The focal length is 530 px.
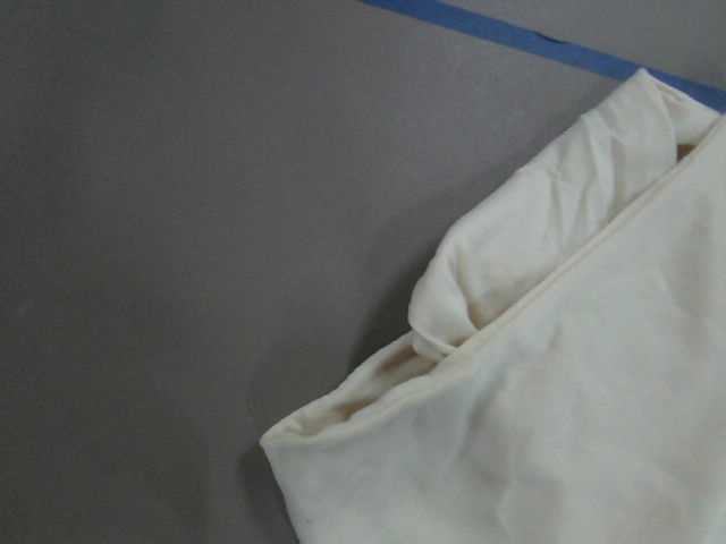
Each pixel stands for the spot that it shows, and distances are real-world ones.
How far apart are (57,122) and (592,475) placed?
213mm

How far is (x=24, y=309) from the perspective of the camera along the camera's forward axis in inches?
6.16

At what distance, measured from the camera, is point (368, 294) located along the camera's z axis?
180 millimetres

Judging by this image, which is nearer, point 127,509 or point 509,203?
point 127,509

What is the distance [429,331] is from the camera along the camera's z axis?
171mm

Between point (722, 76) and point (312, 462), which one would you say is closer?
point (312, 462)

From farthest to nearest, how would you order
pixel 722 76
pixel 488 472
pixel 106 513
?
pixel 722 76 → pixel 488 472 → pixel 106 513

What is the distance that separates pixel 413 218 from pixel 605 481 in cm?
11.4

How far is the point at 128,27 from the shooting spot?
17.5cm

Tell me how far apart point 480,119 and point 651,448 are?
13.5 cm

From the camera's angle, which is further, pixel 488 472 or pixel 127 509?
pixel 488 472

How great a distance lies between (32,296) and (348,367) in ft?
0.325

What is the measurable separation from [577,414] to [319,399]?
90mm

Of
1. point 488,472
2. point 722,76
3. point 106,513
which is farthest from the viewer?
point 722,76

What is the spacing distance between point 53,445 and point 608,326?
0.185 metres

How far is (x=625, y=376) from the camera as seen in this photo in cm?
19.0

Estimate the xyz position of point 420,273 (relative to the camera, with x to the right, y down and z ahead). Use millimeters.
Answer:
(20, 0, 185)

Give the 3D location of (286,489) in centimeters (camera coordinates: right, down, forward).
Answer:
(-2.4, 6.6, 16.4)

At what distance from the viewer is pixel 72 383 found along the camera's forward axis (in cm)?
15.7

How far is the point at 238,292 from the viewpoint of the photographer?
6.74 inches

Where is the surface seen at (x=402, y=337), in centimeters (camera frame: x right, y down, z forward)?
(1.3, 2.0, 17.2)

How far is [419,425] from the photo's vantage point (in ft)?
0.569

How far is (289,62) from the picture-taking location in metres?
0.186
